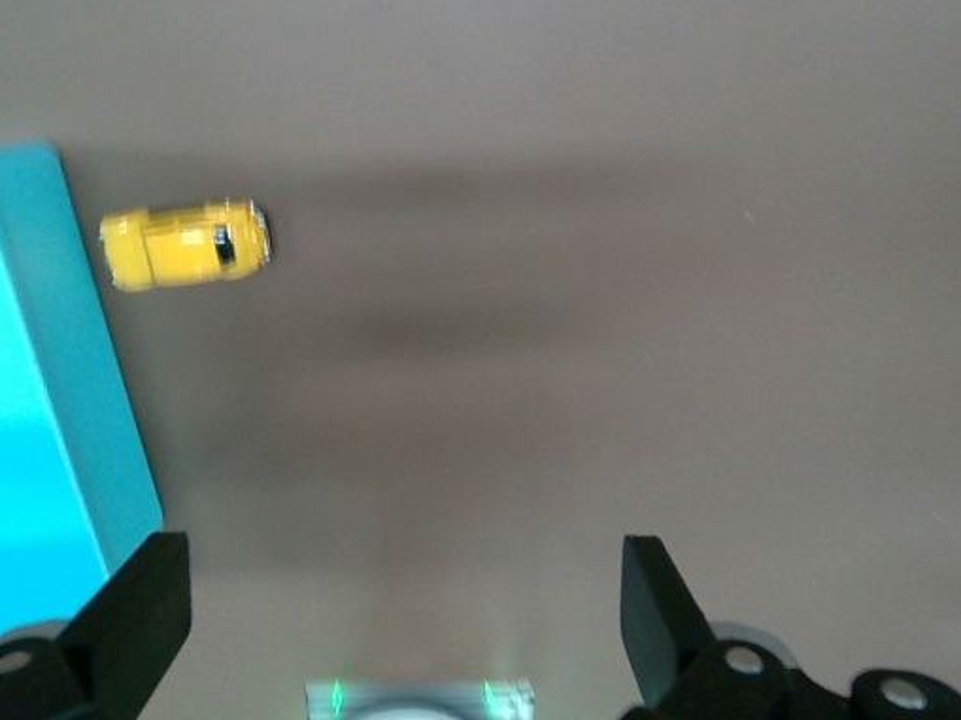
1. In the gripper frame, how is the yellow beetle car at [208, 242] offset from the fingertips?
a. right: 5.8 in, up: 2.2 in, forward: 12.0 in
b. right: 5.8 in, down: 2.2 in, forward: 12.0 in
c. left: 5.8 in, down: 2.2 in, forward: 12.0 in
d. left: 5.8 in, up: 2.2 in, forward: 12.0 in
d
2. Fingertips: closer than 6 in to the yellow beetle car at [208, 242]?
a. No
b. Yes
a
